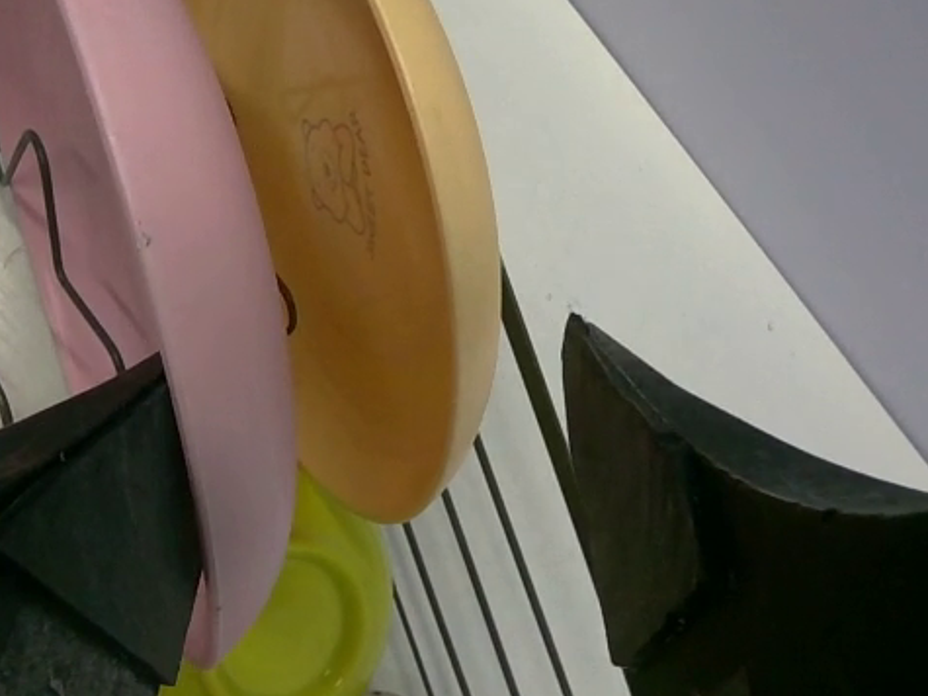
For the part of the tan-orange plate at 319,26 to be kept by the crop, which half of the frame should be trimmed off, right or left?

right

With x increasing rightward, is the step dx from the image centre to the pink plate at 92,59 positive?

no

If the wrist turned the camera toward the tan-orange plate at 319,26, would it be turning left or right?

left

